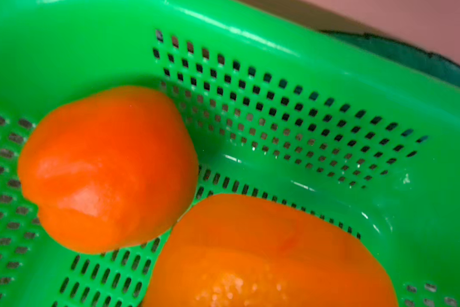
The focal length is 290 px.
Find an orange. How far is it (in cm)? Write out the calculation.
Location: (106, 167)
Edge pixels: (83, 99), (134, 245)
Span in the image = √((134 − 83)² + (245 − 99)²) = 155 px
Actual span ≈ 6.4 cm
Depth = focal length × actual span ÷ span in the image = 290 × 6.4 ÷ 155 = 12.0 cm
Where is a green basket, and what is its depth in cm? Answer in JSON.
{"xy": [324, 130], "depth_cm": 14.8}
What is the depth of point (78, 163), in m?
0.115
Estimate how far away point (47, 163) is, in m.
0.115
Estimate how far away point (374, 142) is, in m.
0.139
